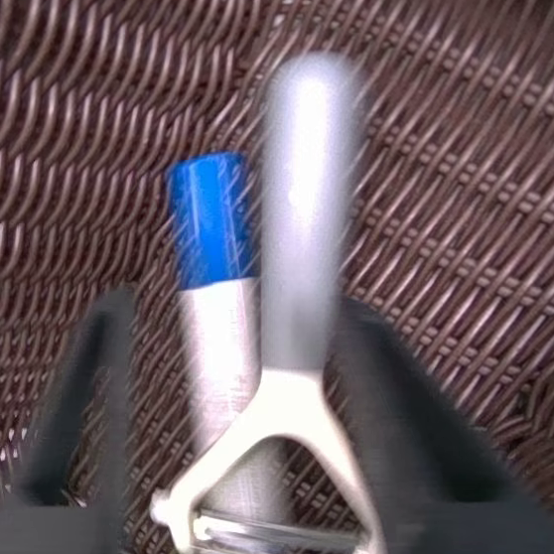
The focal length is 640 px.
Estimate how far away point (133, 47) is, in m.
0.179
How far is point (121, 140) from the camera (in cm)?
19.6
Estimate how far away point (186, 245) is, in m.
0.205
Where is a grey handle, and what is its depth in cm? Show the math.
Pixel: (310, 119)
Edges: (303, 369), (314, 54)
Apparent span = √((314 - 303)² + (369 - 54)²) = 315 px
Physical span ≈ 8.9 cm
Distance = focal length · physical span / apparent span = 640 · 8.9 / 315 = 18.1 cm
